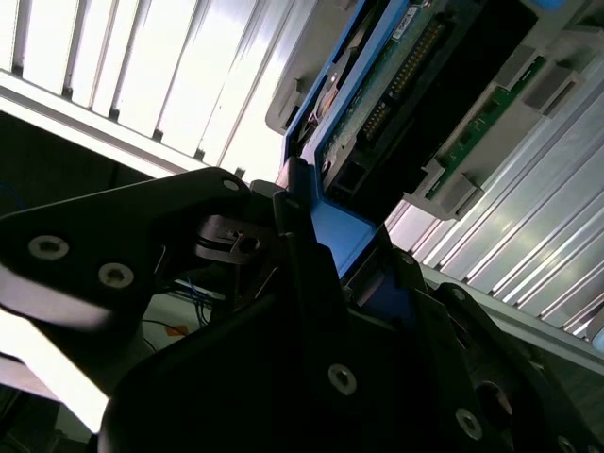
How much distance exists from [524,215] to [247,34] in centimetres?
31.3

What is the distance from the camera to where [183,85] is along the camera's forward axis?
312mm

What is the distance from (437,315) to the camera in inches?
3.72

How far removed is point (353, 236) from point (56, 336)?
0.10 m

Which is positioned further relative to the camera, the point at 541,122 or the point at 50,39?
the point at 541,122

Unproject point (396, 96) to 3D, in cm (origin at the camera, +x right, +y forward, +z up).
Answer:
(3.0, 11.8, 4.1)

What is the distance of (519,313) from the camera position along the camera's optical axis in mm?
447

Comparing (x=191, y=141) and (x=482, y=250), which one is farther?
(x=482, y=250)

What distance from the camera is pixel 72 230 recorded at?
2.86 inches

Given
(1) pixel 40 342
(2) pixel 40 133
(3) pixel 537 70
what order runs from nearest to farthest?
1. (1) pixel 40 342
2. (3) pixel 537 70
3. (2) pixel 40 133

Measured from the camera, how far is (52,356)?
0.213ft

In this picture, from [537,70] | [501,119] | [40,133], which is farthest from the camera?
[40,133]

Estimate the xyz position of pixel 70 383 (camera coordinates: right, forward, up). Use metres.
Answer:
(-0.041, 0.065, -0.028)

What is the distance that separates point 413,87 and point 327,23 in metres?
0.20

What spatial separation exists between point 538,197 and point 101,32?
0.42m

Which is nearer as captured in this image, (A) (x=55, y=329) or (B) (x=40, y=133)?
(A) (x=55, y=329)

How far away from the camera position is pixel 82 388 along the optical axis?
6.3 centimetres

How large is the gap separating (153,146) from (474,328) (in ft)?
1.03

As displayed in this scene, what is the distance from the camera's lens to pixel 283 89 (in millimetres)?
306

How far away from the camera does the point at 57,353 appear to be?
0.210 ft

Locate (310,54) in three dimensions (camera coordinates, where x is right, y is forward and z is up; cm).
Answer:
(0.8, 29.3, 13.4)

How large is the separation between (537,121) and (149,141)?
0.34m

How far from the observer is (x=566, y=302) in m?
0.44
